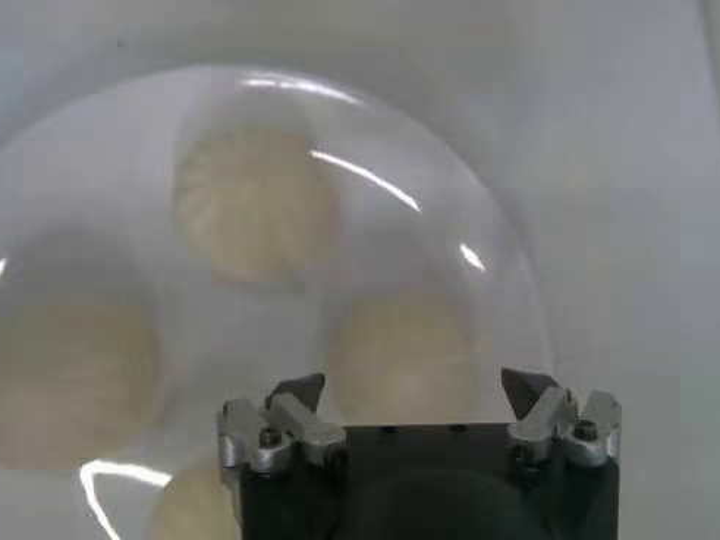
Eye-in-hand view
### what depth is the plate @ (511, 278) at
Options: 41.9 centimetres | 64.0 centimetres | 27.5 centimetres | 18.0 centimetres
27.5 centimetres

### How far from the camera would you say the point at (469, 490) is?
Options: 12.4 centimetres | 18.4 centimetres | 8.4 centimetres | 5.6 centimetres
12.4 centimetres

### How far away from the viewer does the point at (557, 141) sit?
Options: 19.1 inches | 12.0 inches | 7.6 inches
12.0 inches

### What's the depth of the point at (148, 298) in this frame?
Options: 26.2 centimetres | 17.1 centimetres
26.2 centimetres

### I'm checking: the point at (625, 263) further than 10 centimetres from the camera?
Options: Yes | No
Yes

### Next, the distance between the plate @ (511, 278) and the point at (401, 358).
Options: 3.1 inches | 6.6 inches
3.1 inches

